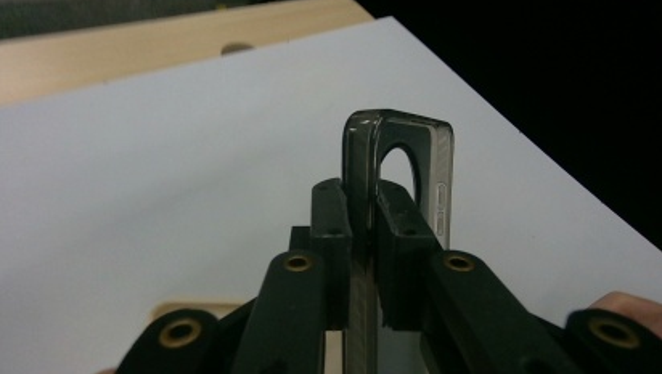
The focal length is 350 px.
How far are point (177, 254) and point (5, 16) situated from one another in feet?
4.80

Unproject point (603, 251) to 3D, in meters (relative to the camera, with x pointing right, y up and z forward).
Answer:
(0.288, -0.068, 0.369)

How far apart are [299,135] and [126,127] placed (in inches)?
5.76

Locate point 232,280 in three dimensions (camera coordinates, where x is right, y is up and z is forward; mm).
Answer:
(-68, -64, 240)

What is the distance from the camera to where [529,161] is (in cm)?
41.4

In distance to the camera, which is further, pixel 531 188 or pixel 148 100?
pixel 531 188

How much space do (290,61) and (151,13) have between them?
1300mm

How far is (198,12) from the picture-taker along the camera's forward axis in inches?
57.04

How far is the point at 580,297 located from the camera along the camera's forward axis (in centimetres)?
32.8

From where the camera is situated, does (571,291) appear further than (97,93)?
Yes

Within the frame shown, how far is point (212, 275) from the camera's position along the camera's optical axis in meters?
0.24

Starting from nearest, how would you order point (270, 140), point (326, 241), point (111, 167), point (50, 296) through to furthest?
point (326, 241), point (50, 296), point (111, 167), point (270, 140)

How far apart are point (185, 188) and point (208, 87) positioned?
11.6cm

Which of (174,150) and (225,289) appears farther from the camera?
(174,150)

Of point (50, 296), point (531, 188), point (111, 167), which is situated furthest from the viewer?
point (531, 188)

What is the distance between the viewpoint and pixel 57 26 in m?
1.18

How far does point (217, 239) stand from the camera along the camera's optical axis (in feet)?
0.83

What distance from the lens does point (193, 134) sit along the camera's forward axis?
0.30 meters

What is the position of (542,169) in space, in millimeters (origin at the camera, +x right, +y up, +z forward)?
(249, 21, 412)

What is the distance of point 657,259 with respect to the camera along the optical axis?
38.2 cm

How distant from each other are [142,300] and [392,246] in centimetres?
19.8

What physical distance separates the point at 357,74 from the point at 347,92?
1.47 inches

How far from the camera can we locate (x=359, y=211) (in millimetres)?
100
